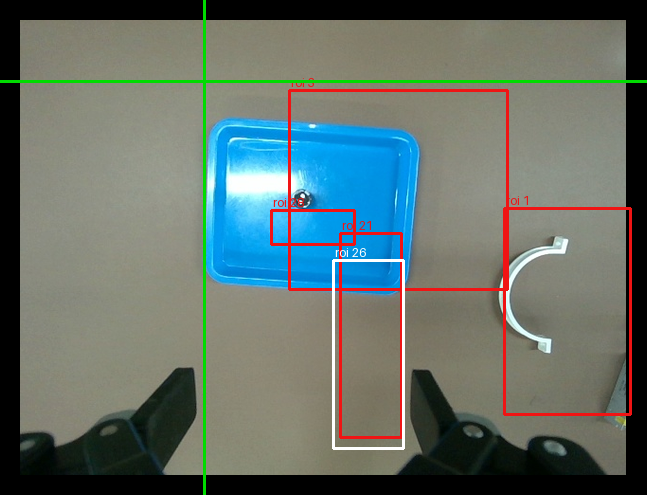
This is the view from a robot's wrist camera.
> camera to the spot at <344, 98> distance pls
Around 59.9 centimetres.
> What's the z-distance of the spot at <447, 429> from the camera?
Around 11.2 centimetres.
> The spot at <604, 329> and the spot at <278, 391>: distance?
Around 58.7 centimetres.
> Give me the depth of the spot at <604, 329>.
Around 64.1 centimetres.
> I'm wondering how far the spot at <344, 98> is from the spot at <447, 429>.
Around 57.4 centimetres.
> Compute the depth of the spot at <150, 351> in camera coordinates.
Around 64.2 centimetres.
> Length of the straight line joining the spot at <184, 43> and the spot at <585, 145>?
Around 68.2 centimetres.
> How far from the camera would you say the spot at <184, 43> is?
Around 58.8 centimetres.
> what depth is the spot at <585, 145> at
Around 60.7 centimetres.
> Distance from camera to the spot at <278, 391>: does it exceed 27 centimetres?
Yep.
